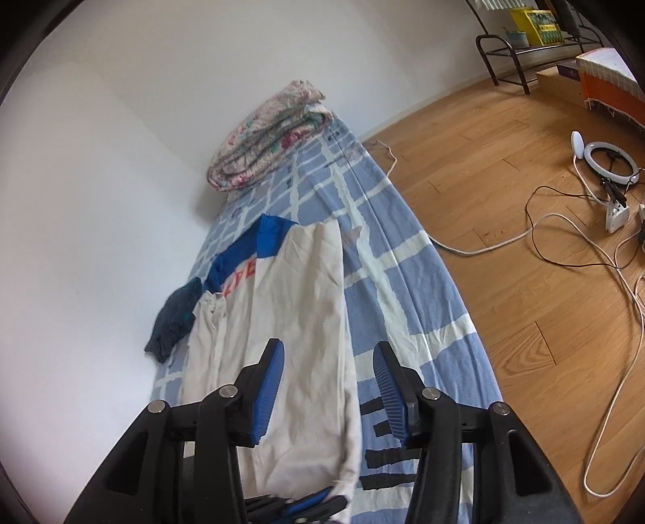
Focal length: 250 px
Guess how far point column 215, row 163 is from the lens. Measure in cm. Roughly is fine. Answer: 112 centimetres
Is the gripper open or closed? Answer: The gripper is open, with a gap between its two fingers.
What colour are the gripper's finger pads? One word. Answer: Blue
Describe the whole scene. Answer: A black gripper with two fingers reaches over a mattress or bed with a blue and white checked cover, where a pale garment with a blue section and red lettering lies beside a small dark cloth. A bundled floral textile sits at the far end against a white wall. To the right, white and black cables trail over a wooden floor near a power strip and a ring-shaped object, with a black metal rack in the background.
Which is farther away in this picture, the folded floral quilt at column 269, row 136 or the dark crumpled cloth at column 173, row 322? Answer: the folded floral quilt
